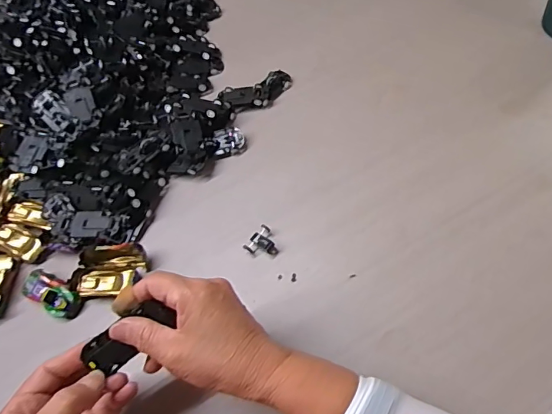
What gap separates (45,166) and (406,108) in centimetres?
43.5

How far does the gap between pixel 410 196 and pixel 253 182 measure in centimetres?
17.8

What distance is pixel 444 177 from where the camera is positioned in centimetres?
46.1

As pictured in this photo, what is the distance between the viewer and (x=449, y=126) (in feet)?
1.623

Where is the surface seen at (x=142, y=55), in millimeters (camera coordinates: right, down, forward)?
(-161, -192, 589)

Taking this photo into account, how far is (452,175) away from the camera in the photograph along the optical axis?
45.9cm

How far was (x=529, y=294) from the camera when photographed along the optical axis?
374 mm

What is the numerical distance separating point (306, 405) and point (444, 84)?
1.365 feet

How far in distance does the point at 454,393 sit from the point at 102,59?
1.788ft

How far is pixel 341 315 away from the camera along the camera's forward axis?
41.5 centimetres

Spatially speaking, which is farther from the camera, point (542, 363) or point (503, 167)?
point (503, 167)

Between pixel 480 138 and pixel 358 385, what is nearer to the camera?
pixel 358 385

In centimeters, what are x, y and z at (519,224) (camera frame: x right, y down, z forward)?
(25.0, 1.9, 40.7)

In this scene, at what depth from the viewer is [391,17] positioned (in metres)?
0.589

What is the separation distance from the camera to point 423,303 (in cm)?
40.2

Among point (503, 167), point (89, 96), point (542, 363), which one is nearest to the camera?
point (542, 363)

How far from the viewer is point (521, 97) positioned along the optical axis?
48.3cm

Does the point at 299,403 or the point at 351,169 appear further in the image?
the point at 351,169

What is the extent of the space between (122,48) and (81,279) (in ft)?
0.961

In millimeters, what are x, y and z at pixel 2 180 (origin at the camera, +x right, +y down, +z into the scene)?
(-310, -33, 587)

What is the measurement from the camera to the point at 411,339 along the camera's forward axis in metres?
0.389

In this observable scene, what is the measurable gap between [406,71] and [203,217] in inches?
12.37

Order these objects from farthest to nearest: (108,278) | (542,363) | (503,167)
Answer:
(108,278)
(503,167)
(542,363)
